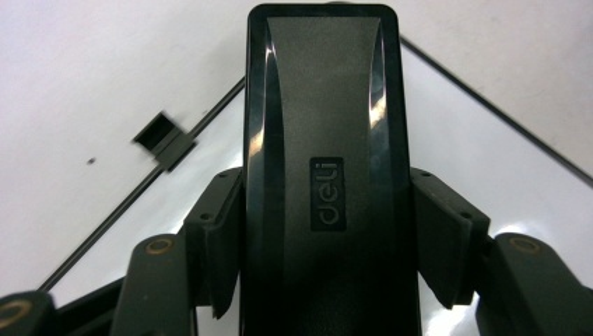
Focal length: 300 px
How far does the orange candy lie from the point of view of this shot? No orange candy in this image
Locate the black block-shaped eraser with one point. (x=322, y=174)
